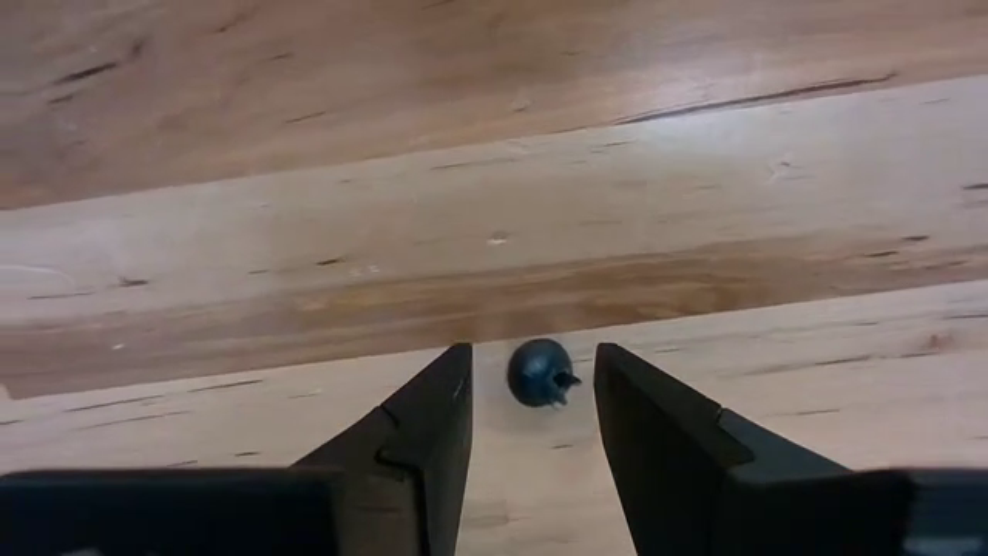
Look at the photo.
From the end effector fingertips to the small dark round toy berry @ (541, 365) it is 0.005 meters.
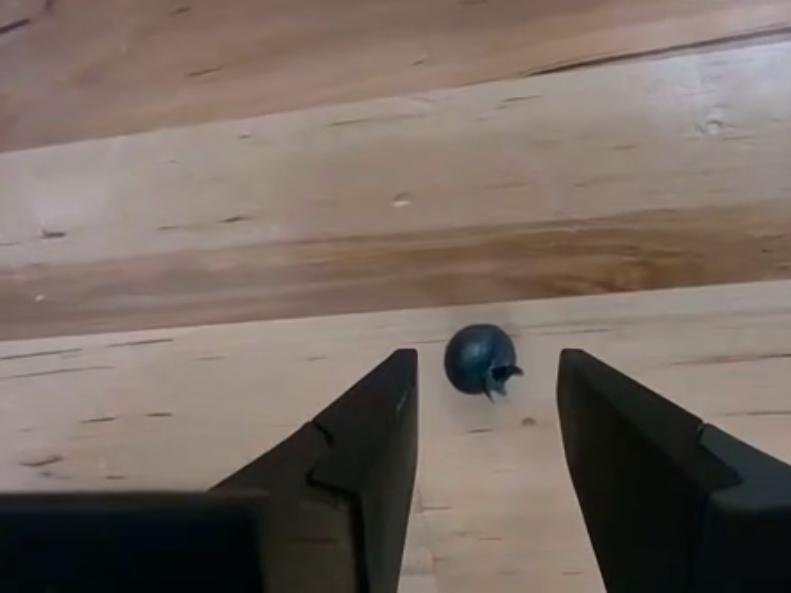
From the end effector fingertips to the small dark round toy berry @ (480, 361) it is 0.008 meters.
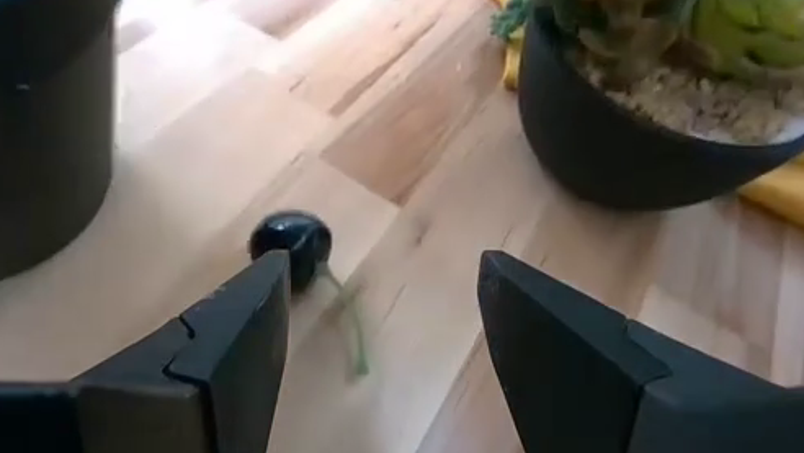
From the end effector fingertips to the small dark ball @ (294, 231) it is 0.055 meters.
